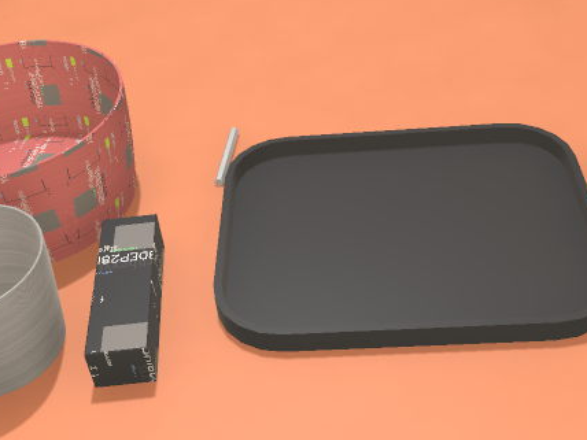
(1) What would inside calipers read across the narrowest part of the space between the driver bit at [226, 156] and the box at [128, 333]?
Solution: 7 cm
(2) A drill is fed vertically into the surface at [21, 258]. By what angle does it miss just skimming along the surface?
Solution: 4 degrees
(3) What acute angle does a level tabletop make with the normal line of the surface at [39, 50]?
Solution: 1 degree
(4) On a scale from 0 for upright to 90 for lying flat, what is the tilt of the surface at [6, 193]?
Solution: 3 degrees
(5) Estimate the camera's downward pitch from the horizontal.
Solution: 41 degrees
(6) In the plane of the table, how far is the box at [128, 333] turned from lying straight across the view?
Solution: 86 degrees
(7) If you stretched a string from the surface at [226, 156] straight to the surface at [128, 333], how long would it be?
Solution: 21 cm
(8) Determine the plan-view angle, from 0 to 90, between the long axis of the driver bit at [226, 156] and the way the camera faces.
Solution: 11 degrees
